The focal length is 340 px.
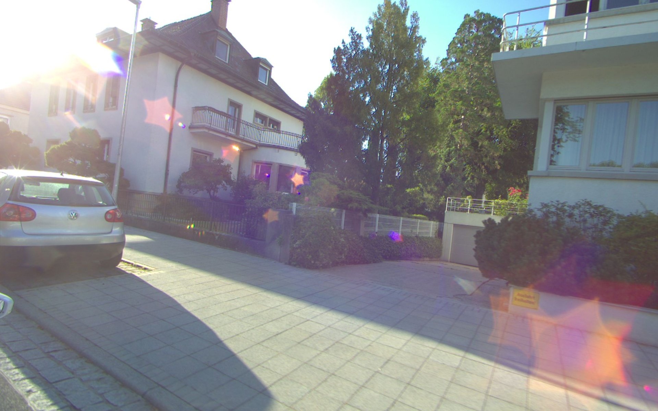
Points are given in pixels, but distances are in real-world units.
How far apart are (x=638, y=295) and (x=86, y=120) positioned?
78.7ft

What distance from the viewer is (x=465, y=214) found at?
19.2m

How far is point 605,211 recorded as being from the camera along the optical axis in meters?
6.56

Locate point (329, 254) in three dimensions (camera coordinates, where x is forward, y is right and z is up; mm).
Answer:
(7801, -20, -888)

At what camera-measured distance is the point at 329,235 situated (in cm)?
740

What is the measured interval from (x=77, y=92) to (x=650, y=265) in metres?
25.8

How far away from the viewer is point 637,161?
7.27 metres

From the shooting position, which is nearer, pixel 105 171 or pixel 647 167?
pixel 647 167

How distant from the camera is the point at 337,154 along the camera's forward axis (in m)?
13.6

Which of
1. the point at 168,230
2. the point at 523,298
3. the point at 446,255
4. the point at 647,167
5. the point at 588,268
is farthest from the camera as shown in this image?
the point at 446,255

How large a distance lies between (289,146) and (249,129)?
401 cm

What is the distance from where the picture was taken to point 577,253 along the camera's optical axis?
16.4ft

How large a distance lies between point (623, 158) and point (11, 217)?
10901mm

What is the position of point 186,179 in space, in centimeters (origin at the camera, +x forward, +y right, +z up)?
(1585, -675, 156)

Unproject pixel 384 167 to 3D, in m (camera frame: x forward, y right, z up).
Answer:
(13.57, 2.17, 1.82)

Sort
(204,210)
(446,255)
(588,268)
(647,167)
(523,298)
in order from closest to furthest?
1. (588,268)
2. (523,298)
3. (647,167)
4. (204,210)
5. (446,255)

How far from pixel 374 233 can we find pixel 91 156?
12.8 m

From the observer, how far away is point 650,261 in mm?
5262

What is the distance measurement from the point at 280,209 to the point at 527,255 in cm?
496

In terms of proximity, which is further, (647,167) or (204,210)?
(204,210)

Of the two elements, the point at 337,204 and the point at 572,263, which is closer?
the point at 572,263

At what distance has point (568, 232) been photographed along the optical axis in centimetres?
601

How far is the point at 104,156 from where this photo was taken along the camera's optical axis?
1820 cm
